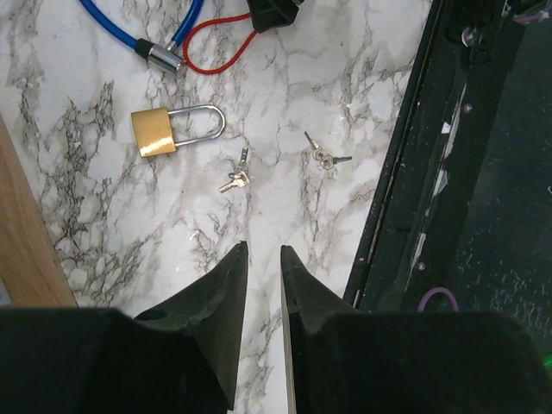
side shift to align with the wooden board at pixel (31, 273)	306 millimetres to the left
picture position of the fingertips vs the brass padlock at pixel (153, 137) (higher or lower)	lower
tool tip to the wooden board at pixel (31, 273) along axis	129 millimetres
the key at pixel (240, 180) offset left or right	45 millimetres to the left
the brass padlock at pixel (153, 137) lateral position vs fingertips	150 millimetres to the left
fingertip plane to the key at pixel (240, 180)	242 millimetres
